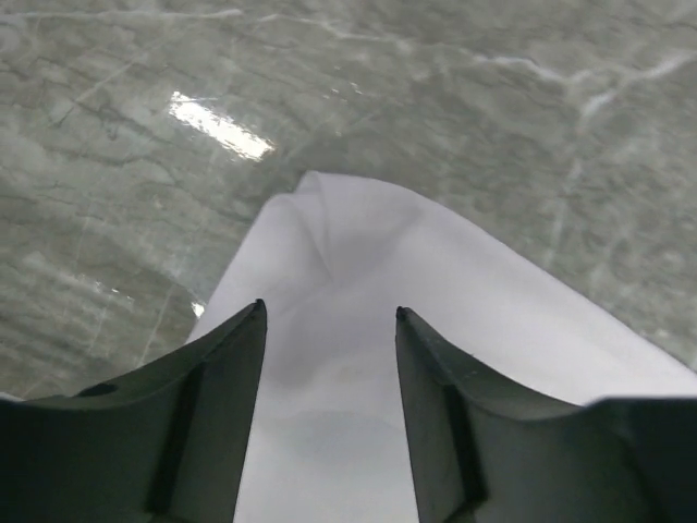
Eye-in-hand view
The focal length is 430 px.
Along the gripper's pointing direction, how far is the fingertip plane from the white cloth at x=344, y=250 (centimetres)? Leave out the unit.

5.3

